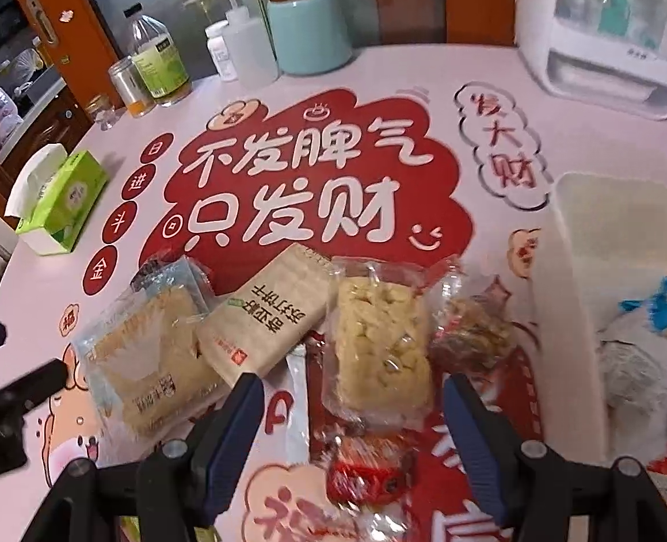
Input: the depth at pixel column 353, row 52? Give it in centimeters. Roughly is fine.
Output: 48
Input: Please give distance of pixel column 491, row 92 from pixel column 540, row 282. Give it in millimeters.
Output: 294
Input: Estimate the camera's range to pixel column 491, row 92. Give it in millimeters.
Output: 375
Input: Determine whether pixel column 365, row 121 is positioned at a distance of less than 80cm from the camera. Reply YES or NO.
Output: YES
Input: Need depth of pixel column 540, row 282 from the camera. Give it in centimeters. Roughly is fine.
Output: 21
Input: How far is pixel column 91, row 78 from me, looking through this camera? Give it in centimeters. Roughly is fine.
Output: 53
